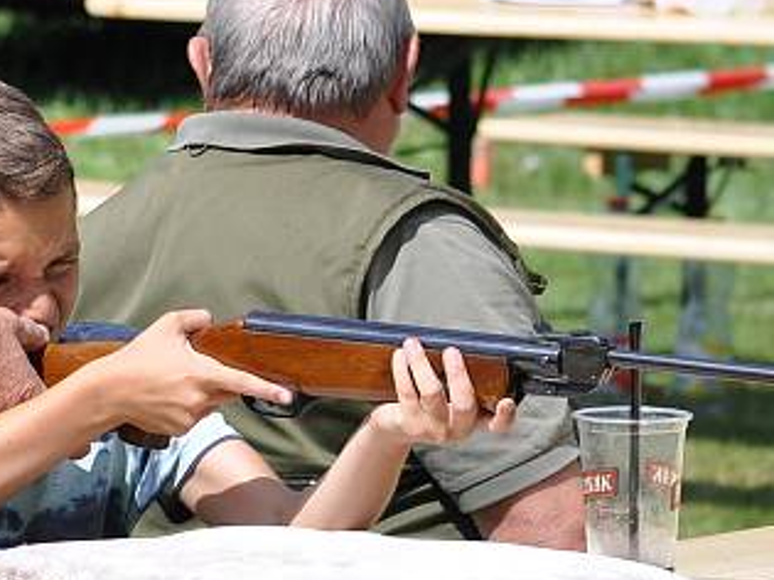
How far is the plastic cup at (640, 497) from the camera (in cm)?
726.1
